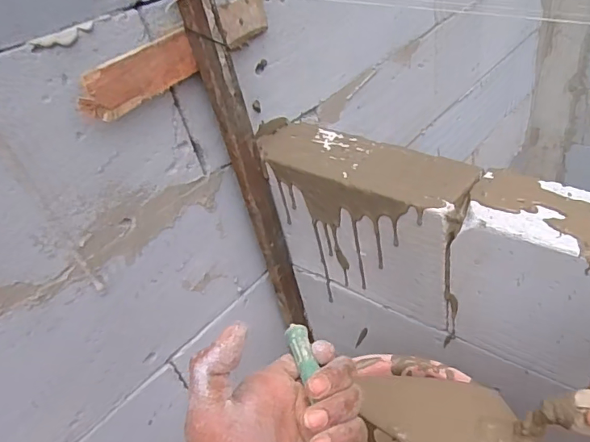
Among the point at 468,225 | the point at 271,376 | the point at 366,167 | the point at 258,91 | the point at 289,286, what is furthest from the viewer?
the point at 289,286

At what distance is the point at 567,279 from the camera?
41.7cm

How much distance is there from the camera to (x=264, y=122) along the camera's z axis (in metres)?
0.684

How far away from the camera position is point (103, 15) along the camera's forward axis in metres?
0.507

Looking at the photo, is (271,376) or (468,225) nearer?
(271,376)

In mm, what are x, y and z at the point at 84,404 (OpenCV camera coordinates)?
(-244, 221, 605)

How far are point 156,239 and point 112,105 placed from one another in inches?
6.84

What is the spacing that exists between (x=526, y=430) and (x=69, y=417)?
1.676 feet

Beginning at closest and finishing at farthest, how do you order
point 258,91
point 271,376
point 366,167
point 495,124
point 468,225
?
point 271,376, point 468,225, point 366,167, point 258,91, point 495,124

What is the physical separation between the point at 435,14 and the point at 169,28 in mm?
594

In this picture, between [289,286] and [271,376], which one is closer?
[271,376]

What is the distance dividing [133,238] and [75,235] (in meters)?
0.066

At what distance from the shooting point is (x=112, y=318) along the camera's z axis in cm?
59.7

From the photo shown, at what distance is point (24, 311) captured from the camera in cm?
52.5

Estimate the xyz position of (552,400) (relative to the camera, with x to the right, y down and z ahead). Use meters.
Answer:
(0.195, 0.136, 0.323)

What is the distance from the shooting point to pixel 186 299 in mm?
672

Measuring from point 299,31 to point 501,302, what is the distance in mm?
459

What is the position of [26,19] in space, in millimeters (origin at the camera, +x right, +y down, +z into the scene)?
(-222, -169, 467)

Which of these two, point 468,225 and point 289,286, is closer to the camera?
point 468,225

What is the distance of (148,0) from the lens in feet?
1.756

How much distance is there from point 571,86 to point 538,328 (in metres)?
1.334

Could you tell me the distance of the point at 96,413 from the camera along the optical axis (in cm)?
62.0

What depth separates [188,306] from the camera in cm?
67.7
